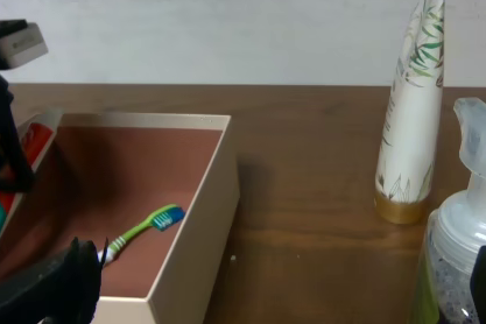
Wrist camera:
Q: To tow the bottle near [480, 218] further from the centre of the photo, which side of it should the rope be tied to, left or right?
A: right
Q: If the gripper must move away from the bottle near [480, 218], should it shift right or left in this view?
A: left
